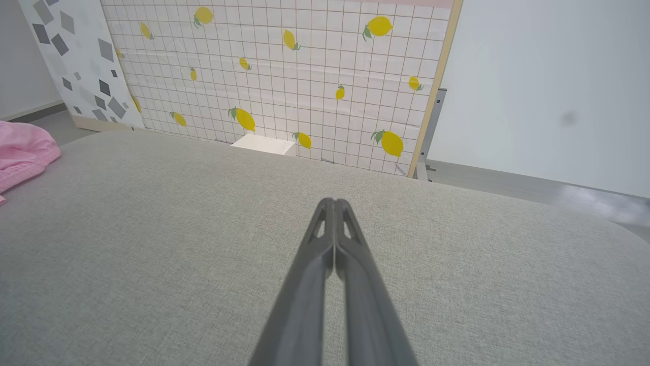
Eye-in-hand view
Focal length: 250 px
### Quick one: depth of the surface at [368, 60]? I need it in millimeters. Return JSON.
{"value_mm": 762}

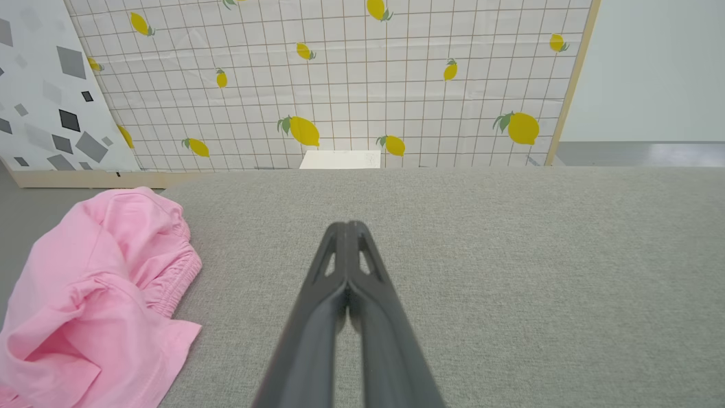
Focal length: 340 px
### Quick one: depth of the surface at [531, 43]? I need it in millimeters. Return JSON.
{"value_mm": 786}

